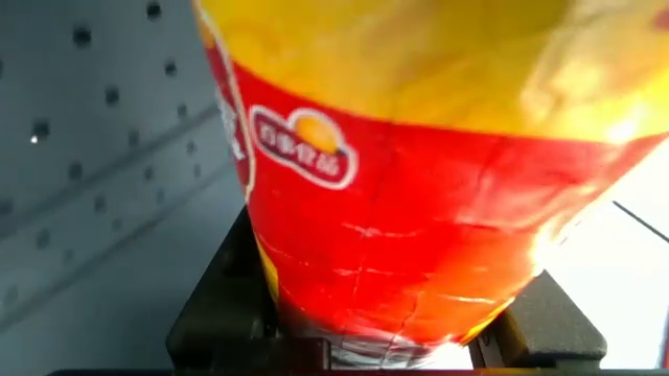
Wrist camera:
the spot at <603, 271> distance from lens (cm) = 22.5
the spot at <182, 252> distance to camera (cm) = 17.2
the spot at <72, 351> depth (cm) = 14.9
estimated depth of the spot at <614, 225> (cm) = 24.8
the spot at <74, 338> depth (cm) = 15.0
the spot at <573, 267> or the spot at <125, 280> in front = spot at <125, 280>
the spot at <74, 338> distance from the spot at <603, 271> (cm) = 29.8
